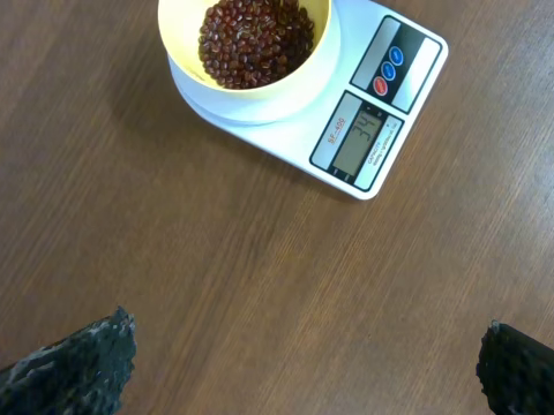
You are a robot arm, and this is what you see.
From where the picture was taken, the surface at (439, 262) is about 30.0 cm away.
From the viewpoint of this photo, the surface at (398, 339) is 30.0 cm away.
The distance separating the surface at (256, 208) and the surface at (439, 262) is roughly 16.1 cm.
The camera's distance to the surface at (376, 312) comes out to 30.5 cm.
The camera is separated from the surface at (436, 200) by 30.5 cm.
